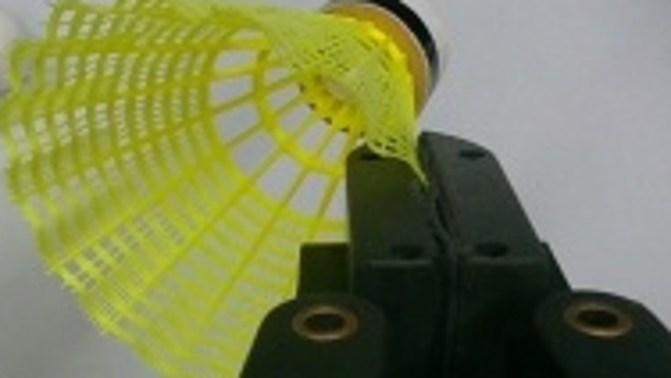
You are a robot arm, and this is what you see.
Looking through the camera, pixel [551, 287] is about 86 millimeters away.
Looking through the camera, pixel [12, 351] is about 227 millimeters away.
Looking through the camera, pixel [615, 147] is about 277 millimeters away.
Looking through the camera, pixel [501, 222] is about 94 millimeters away.
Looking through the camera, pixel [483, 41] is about 286 millimeters away.
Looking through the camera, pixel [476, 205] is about 99 millimeters away.
